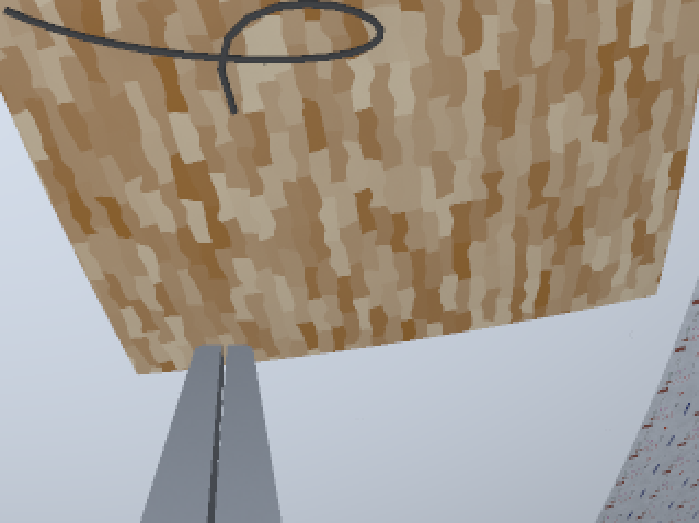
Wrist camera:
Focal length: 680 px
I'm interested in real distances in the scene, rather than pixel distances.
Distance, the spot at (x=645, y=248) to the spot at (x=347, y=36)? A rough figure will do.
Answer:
Approximately 24cm.
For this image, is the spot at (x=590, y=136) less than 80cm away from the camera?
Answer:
Yep.
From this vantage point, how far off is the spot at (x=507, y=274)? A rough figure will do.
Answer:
The spot at (x=507, y=274) sits about 41cm away.
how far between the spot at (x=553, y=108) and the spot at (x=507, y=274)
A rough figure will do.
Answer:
Estimated: 12cm.
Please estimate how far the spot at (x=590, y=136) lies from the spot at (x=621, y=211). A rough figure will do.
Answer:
Looks like 6cm.
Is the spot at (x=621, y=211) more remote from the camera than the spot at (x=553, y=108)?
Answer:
Yep.
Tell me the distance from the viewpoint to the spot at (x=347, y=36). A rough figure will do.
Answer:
Looks like 30cm.
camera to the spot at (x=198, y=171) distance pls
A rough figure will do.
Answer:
Depth: 34cm.
